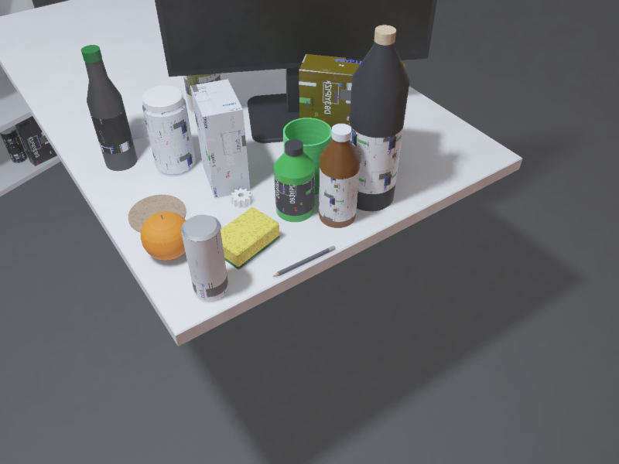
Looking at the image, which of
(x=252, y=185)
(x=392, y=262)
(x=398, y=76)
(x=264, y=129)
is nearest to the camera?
(x=398, y=76)

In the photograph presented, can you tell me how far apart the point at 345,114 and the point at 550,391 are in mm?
933

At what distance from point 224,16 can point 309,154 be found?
0.309 m

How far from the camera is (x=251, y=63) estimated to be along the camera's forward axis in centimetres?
112.0

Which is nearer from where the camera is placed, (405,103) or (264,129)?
(405,103)

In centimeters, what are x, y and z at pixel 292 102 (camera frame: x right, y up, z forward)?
(-3.6, 27.0, 120.5)

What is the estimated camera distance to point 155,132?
3.337ft

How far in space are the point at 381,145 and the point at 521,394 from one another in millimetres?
875

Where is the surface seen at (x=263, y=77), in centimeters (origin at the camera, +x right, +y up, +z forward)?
(-10.7, 35.8, 134.4)

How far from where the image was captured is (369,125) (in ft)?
2.933

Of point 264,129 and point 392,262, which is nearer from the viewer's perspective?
point 264,129

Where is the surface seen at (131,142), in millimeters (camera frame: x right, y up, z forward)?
(-332, 166, 1077)

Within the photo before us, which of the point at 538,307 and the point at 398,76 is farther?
the point at 538,307

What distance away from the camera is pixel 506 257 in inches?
70.72

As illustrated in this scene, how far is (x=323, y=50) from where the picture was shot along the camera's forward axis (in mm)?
1124

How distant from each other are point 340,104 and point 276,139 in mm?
198

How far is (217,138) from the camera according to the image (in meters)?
0.953

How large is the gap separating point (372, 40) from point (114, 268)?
106.9cm

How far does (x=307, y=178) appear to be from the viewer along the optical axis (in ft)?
3.072

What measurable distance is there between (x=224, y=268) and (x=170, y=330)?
11.9cm

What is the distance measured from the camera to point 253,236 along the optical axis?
0.919m

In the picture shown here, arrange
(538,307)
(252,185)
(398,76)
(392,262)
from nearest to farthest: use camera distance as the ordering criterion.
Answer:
(398,76) → (252,185) → (538,307) → (392,262)

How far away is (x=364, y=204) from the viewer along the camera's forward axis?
1.006m
